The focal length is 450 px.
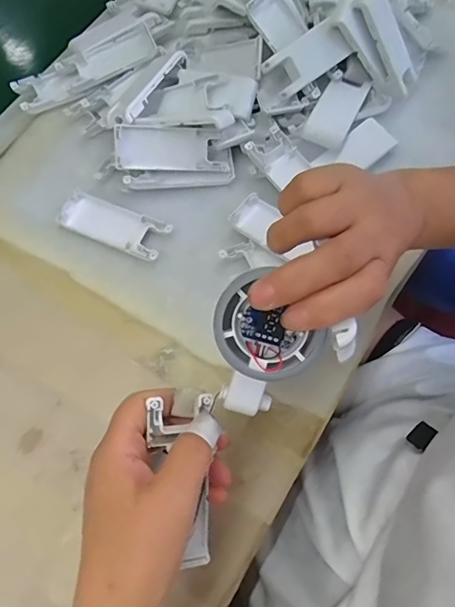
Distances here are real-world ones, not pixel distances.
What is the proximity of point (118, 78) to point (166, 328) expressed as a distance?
0.940 ft

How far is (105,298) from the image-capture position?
0.403 m

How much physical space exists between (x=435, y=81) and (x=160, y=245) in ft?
1.146

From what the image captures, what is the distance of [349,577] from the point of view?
1.070 feet

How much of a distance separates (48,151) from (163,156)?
127mm

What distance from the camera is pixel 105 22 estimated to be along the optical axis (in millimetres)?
529

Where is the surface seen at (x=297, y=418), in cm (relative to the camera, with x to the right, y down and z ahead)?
(5.7, 9.2, 36.1)

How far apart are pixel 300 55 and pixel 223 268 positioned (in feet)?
0.702

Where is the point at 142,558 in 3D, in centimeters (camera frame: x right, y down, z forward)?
(-3.9, 11.8, 20.7)

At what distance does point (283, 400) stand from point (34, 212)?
0.295m

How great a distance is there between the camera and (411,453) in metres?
0.355

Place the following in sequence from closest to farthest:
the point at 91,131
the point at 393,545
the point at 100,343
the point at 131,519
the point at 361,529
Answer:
the point at 131,519
the point at 393,545
the point at 361,529
the point at 100,343
the point at 91,131

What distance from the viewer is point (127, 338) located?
15.41 inches

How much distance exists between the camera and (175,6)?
1.699ft

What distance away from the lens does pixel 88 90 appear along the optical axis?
1.530 ft

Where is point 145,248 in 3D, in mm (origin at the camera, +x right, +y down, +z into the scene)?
(-74, -50, 408)

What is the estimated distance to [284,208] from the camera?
0.826 ft

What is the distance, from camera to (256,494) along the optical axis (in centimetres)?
34.0

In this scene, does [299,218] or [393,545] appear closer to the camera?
[299,218]

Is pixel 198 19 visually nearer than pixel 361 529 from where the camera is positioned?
No

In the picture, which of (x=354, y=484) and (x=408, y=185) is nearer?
(x=408, y=185)

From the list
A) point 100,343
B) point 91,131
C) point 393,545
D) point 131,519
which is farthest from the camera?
point 91,131

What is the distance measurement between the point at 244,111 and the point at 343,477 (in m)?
0.349
